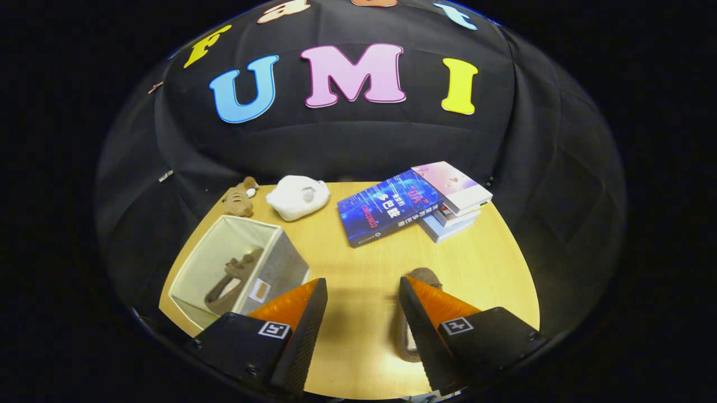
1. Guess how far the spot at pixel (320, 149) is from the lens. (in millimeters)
680 millimeters
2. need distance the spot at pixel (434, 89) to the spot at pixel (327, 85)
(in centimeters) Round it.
39 centimeters
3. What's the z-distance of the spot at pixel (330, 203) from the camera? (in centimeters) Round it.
61 centimeters
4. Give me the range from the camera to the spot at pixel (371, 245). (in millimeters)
469 millimeters
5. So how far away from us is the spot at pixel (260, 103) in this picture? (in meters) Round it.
0.50 meters
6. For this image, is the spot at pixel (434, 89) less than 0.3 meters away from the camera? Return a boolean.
false
